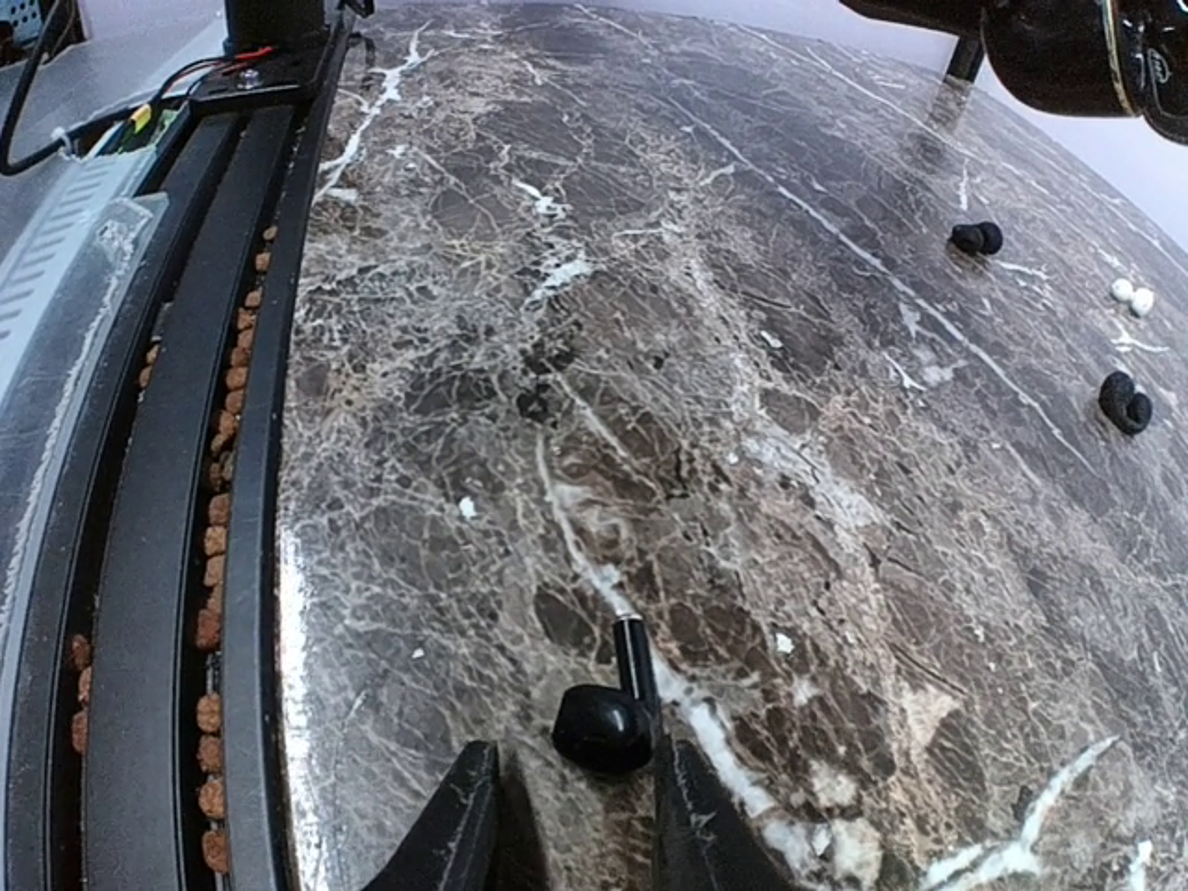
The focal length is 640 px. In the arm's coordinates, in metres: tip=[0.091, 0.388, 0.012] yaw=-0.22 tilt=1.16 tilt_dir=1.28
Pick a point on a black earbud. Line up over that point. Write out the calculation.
Black earbud: pixel (604, 728)
Going straight down, the gripper lands at: (574, 775)
Offset right in the image ≈ 0.004 m
Offset up in the image ≈ 0.006 m
Image right, in the arm's axes = (cos(yaw), sin(yaw)) = (cos(-0.22), sin(-0.22)) = (0.976, -0.218)
Image up, in the arm's axes = (-sin(yaw), cos(yaw)) = (0.218, 0.976)
Move = offset right × image right + offset up × image up = 0.004 × (0.976, -0.218) + 0.006 × (0.218, 0.976) = (0.005, 0.005) m
New position = tip + move = (0.091, 0.388) + (0.005, 0.005) = (0.096, 0.393) m
Length of the move = √(0.005² + 0.005²) = 0.007 m
Already lined up (within 0.02 m)? 0.007 < 0.02, so yes
